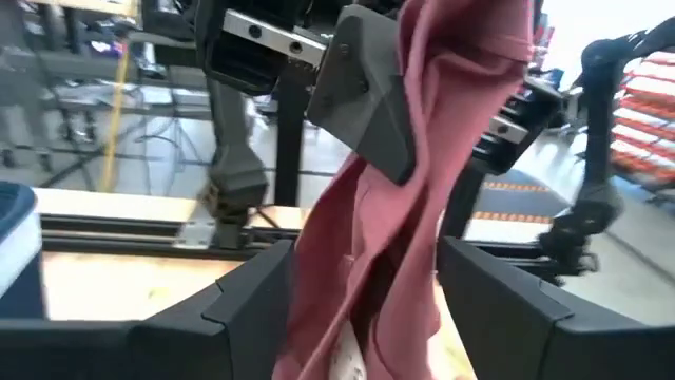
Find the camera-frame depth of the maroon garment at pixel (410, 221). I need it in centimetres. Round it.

Roughly 12 cm.

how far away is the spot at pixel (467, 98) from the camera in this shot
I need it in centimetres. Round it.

Roughly 12 cm.

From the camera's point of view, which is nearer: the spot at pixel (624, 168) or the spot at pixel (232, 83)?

The spot at pixel (232, 83).

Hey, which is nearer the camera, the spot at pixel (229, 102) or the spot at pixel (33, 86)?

The spot at pixel (229, 102).

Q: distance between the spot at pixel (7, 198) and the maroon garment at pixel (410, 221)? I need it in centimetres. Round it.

Roughly 22 cm.

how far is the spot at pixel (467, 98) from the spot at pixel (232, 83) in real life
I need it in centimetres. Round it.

Roughly 12 cm.

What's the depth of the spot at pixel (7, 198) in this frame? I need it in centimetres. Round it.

Roughly 19 cm.

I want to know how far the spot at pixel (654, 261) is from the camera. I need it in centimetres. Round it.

Roughly 218 cm.

